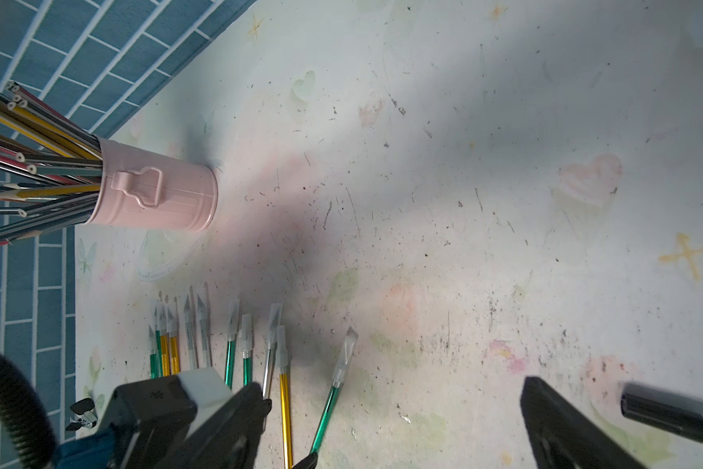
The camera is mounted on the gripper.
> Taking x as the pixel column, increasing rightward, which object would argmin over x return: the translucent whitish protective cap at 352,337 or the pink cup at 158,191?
the pink cup
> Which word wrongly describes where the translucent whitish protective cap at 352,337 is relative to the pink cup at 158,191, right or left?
left
